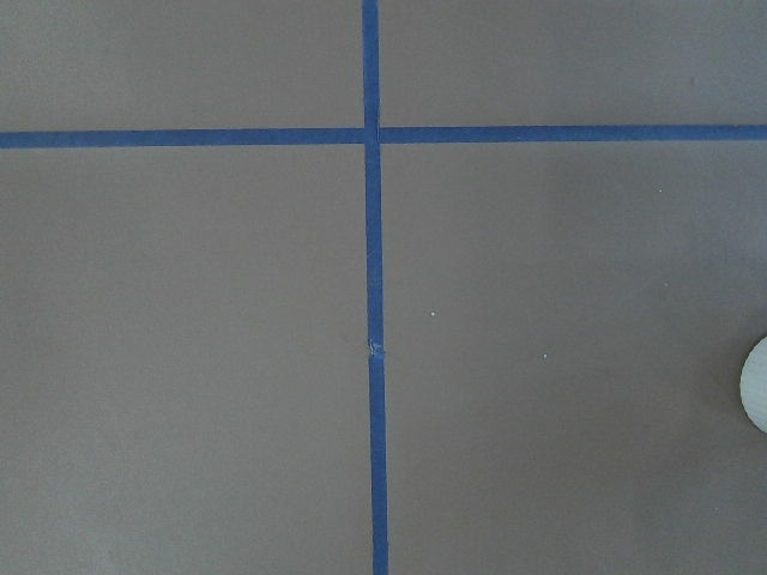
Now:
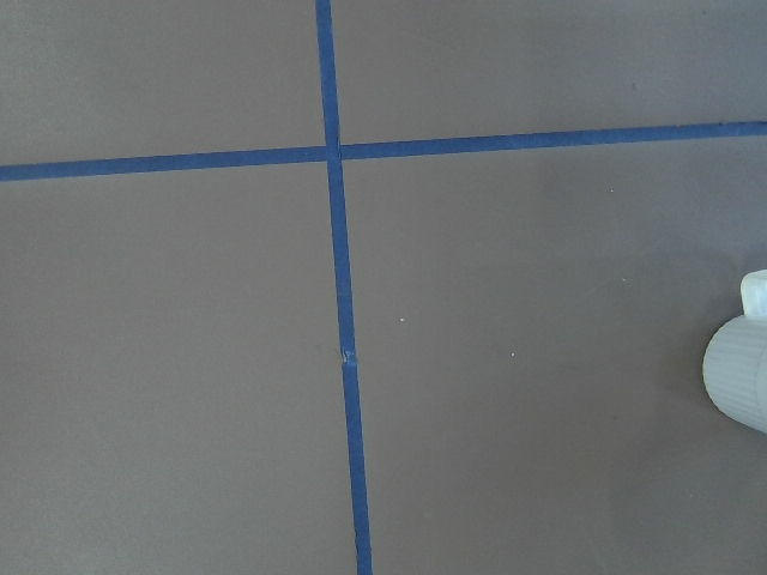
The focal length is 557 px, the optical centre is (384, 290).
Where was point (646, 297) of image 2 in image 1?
[688, 304]
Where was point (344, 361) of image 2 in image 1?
[371, 353]
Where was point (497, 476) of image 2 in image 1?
[521, 478]
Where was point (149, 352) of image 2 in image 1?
[171, 334]
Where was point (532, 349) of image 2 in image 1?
[566, 351]
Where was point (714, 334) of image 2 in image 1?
[755, 346]
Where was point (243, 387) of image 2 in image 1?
[267, 374]
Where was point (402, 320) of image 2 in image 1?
[433, 314]
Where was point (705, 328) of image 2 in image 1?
[746, 339]
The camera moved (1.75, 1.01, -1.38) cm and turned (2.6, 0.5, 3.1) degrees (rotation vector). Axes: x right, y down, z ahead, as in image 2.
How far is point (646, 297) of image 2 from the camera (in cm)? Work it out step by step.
Match in image 1: (688, 304)
Lens distortion: small
With the camera's turn undone = (688, 304) rotated by (-2.6, -0.5, -3.1) degrees = (683, 313)
Parallax in x = 683 − 646 = 37 px
Pixels from centre = 683 − 384 = 299 px
Depth = (focal length × move right − pixels from centre × move ahead) ÷ parallax = (557 × 1.75 − 299 × (-1.38)) ÷ 37 = (974.75 − (-412.62)) ÷ 37 = 1387.37 ÷ 37 = 37.5 cm
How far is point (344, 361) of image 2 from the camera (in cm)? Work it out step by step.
Match in image 1: (371, 353)
Lens distortion: small
With the camera's turn undone = (371, 353) rotated by (-2.6, -0.5, -3.1) degrees = (370, 380)
Parallax in x = 370 − 344 = 26 px
Pixels from centre = 370 − 384 = -14 px
Depth = (focal length × move right − pixels from centre × move ahead) ÷ parallax = (557 × 1.75 − (-14) × (-1.38)) ÷ 26 = (974.75 − 19.32) ÷ 26 = 955.43 ÷ 26 = 36.7 cm
